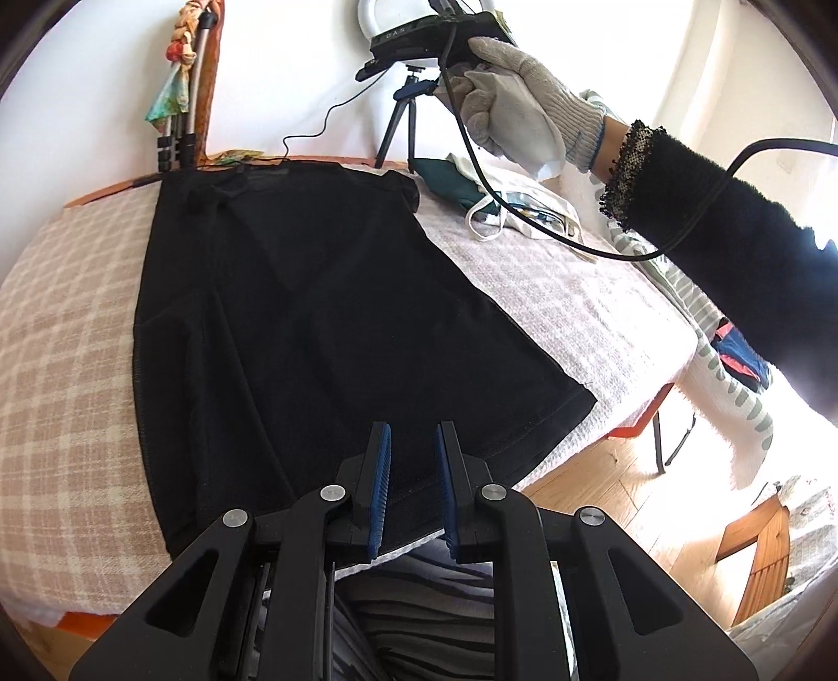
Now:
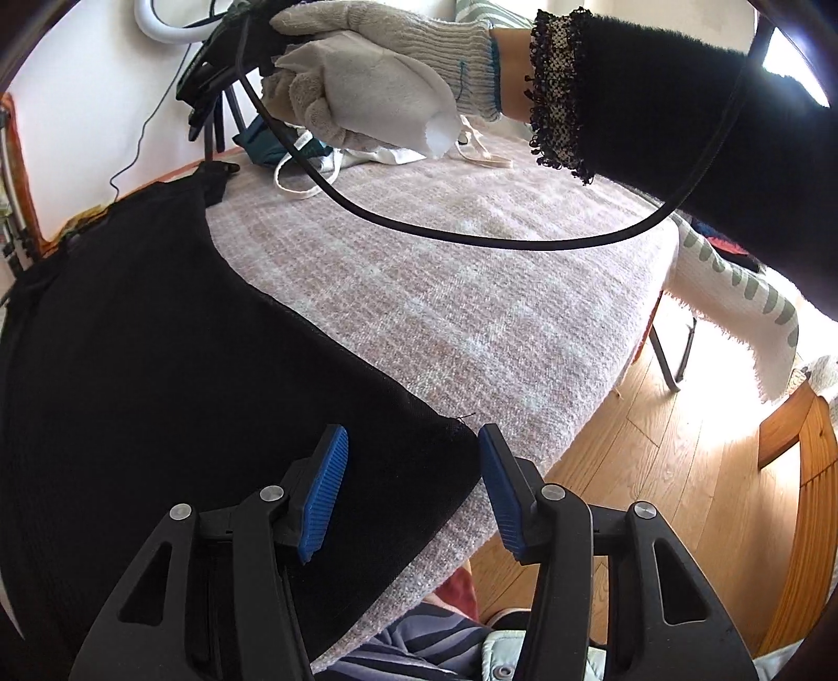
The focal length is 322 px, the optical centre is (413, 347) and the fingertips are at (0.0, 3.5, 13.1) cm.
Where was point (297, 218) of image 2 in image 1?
[482, 254]
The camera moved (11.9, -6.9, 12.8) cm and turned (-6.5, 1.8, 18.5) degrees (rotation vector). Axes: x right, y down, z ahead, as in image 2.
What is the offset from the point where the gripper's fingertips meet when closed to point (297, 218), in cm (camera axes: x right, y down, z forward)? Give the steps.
Same point in image 1: (482, 254)
Lens distortion: too large to triangulate
Depth by eye ≈ 23.1 cm
Right of the camera ≈ -9.2 cm
Down from the camera ≈ -10.3 cm
Offset = (right, down, depth) - fingertips = (-9.2, -10.3, 23.1) - (0.0, 3.5, 13.1) = (-9.2, -13.8, 10.0) cm
Between the fingers? no
